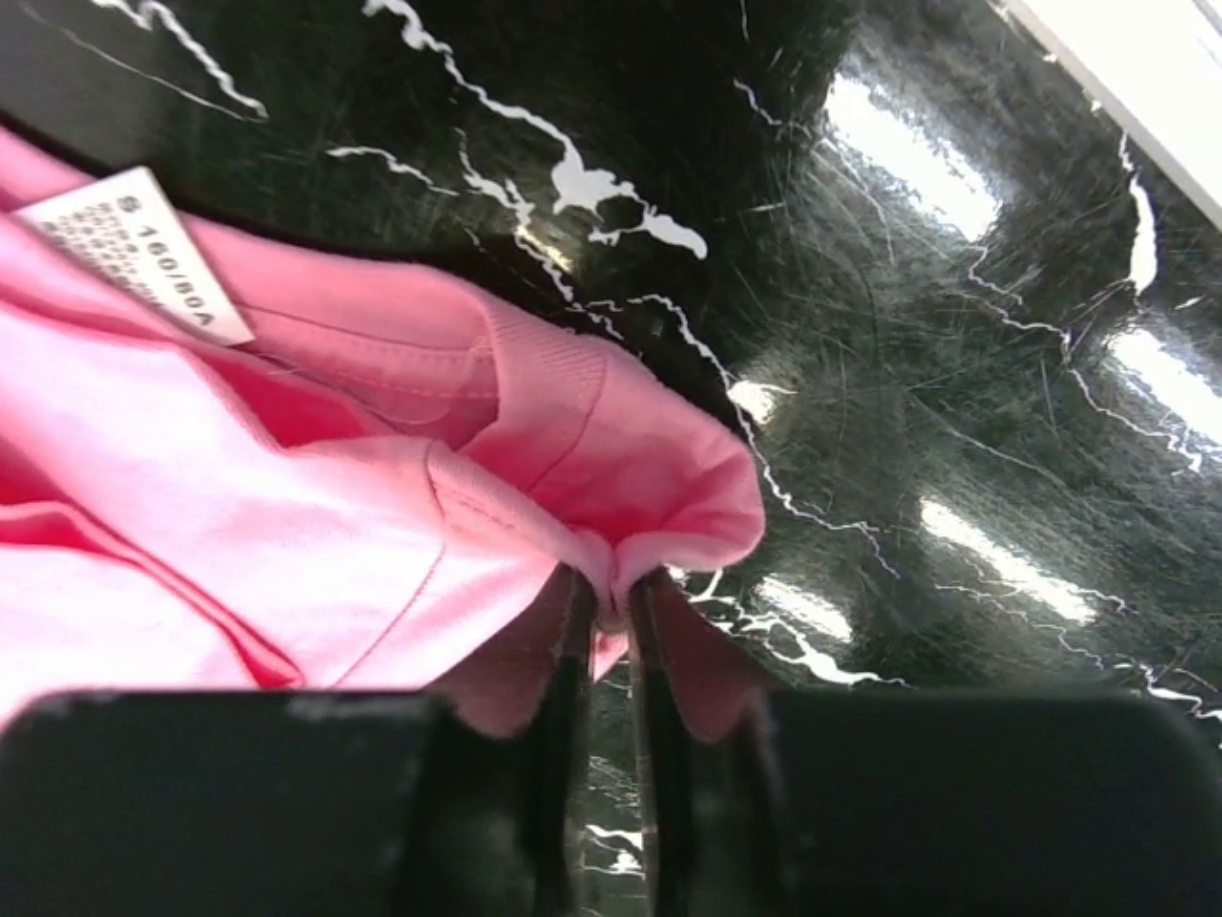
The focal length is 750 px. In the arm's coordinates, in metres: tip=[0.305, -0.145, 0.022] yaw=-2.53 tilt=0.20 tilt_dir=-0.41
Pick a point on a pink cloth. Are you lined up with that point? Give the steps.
Pink cloth: at (319, 505)
Spot straight below the gripper: (609, 564)
Gap right in the image ≈ -0.061 m
Gap up in the image ≈ 0.006 m
Image right, in the arm's axes = (cos(yaw), sin(yaw)) = (cos(-2.53), sin(-2.53)) = (-0.819, -0.574)
Image up, in the arm's axes = (-sin(yaw), cos(yaw)) = (0.574, -0.819)
Move = gap right · image right + gap up · image up = -0.061 · (-0.819, -0.574) + 0.006 · (0.574, -0.819) = (0.053, 0.030) m
Target = tip + move = (0.305, -0.145) + (0.053, 0.030) = (0.358, -0.115) m
Length of the move = √(0.053² + 0.030²) = 0.061 m
Lined up (within 0.02 m)? 0.061 ≥ 0.02, so no
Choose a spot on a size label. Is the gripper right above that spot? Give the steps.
Size label: at (121, 224)
Spot straight below the gripper: (609, 564)
Gap right in the image ≈ -0.078 m
Gap up in the image ≈ 0.065 m
Image right, in the arm's axes = (cos(yaw), sin(yaw)) = (cos(-2.53), sin(-2.53)) = (-0.819, -0.574)
Image up, in the arm's axes = (-sin(yaw), cos(yaw)) = (0.574, -0.819)
Move = gap right · image right + gap up · image up = -0.078 · (-0.819, -0.574) + 0.065 · (0.574, -0.819) = (0.101, -0.008) m
Target = tip + move = (0.305, -0.145) + (0.101, -0.008) = (0.406, -0.153) m
Length of the move = √(0.101² + (-0.008)²) = 0.101 m
Lined up (within 0.02 m)? 0.101 ≥ 0.02, so no
